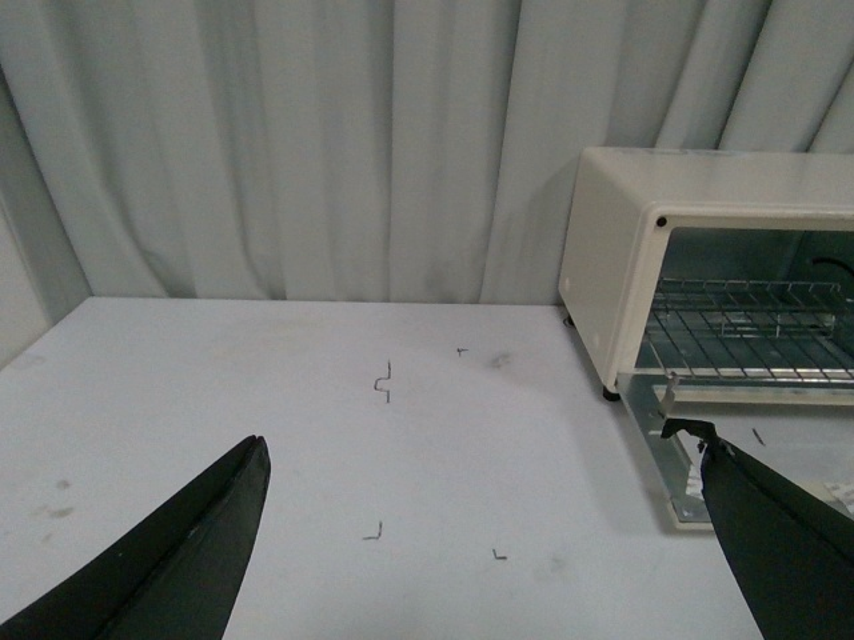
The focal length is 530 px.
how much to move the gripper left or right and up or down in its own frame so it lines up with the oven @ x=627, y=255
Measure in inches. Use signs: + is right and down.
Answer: 6.1, 3.7
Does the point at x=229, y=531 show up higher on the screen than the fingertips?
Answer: no
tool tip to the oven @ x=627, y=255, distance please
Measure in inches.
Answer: 14.6
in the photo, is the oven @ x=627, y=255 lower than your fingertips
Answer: no
